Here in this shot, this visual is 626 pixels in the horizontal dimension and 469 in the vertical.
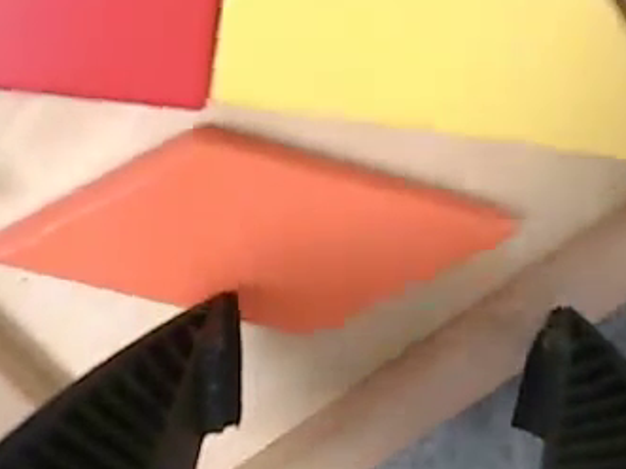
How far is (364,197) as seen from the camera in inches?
4.92

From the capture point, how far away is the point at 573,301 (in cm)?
13.0

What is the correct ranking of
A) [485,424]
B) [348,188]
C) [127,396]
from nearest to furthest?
1. [127,396]
2. [348,188]
3. [485,424]

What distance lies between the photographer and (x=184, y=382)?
0.107 meters

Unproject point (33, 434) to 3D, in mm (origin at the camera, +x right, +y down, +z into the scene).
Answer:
(-31, 22, 94)

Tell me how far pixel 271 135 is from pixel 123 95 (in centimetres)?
2.2

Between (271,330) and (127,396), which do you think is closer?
(127,396)

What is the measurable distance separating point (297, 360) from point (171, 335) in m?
0.031

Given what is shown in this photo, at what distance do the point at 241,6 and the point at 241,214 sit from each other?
1.19 inches

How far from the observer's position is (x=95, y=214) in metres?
0.123

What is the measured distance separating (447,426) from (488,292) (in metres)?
0.028

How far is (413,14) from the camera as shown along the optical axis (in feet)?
0.376

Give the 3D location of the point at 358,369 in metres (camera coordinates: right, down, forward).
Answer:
(0.007, 0.021, 0.139)

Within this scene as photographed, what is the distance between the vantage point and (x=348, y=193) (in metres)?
0.124

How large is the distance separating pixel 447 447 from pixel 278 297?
0.043 meters

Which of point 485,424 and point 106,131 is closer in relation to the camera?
point 106,131

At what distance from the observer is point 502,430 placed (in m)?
0.149

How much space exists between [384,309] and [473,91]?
0.120 ft

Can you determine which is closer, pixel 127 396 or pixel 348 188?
pixel 127 396

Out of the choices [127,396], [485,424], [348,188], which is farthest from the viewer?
[485,424]

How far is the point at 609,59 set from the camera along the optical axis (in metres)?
0.119

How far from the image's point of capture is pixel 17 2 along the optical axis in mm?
109

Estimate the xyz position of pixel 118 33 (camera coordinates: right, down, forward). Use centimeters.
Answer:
(-2.6, -2.7, 11.2)
